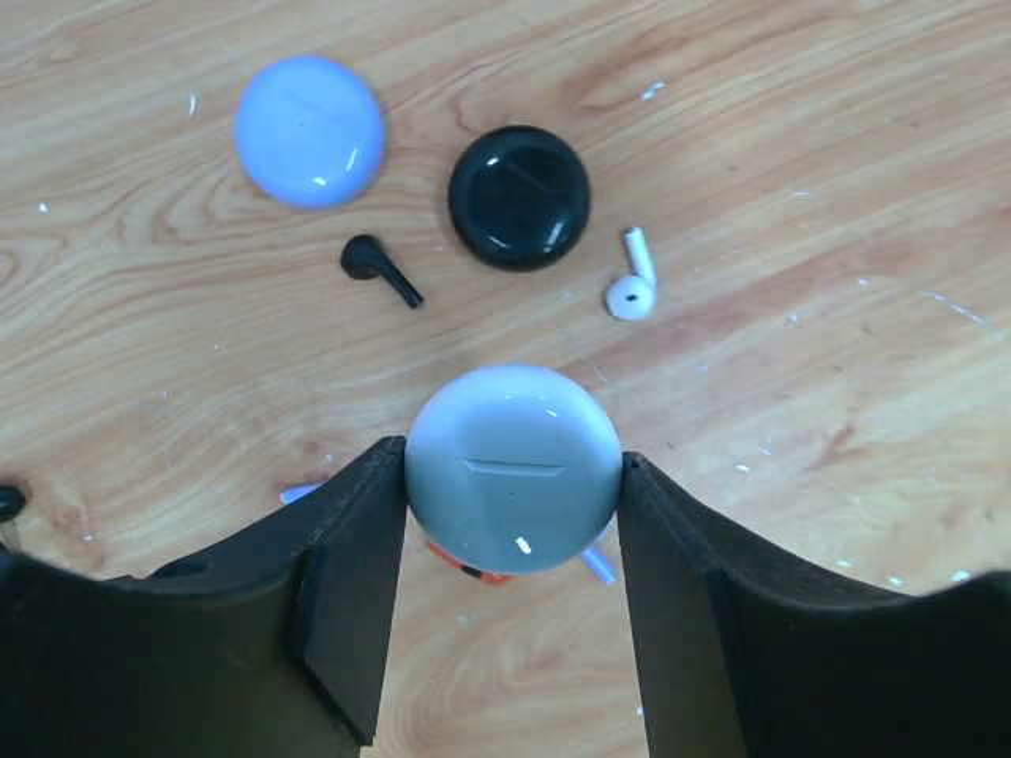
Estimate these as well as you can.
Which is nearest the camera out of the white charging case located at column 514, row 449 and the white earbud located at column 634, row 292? Of the white charging case located at column 514, row 449 and the white earbud located at column 634, row 292, the one in front from the camera's view is the white charging case.
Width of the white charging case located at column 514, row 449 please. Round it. A grasp on the white charging case located at column 514, row 449 requires a jaw opening of about 5cm.
